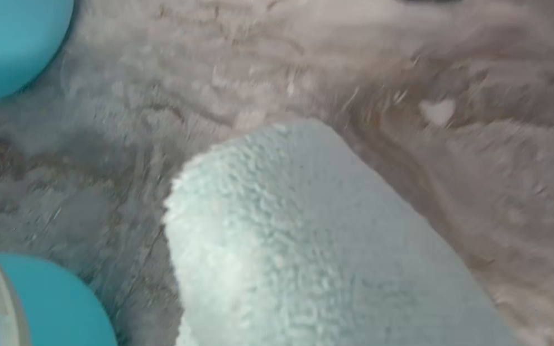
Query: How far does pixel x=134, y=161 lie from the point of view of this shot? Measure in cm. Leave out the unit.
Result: 30
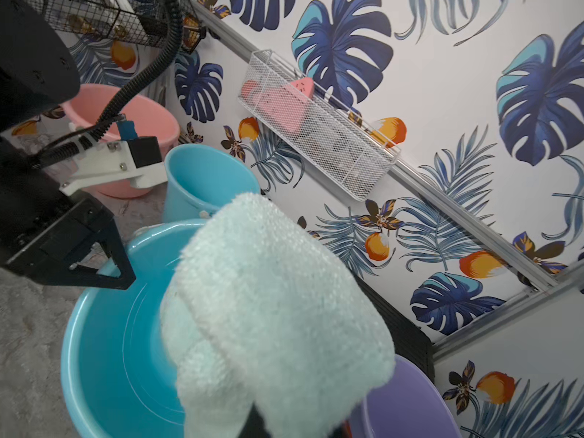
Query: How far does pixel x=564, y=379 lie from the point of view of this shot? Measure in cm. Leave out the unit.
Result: 42
